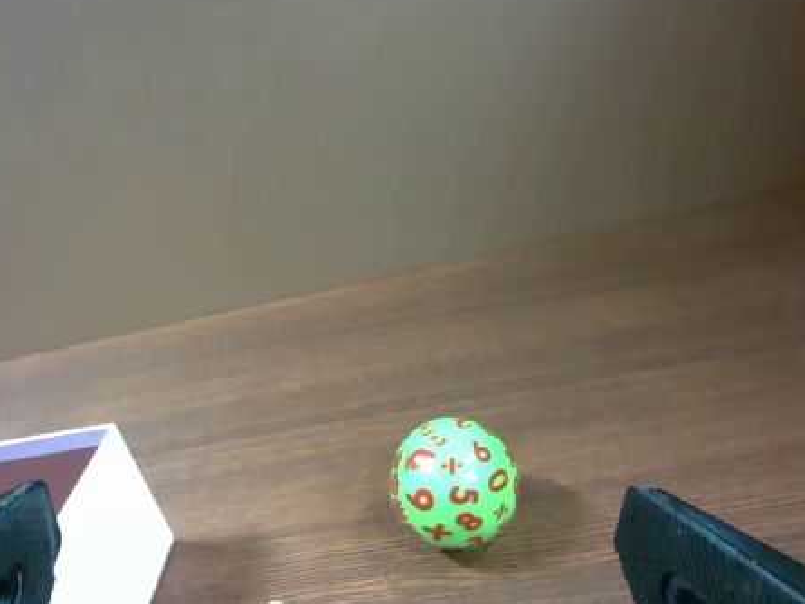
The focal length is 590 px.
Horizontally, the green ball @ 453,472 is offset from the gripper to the right.
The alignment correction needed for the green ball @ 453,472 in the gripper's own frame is 2 inches right and 5 inches down.
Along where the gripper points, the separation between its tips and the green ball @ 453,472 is 6 inches.
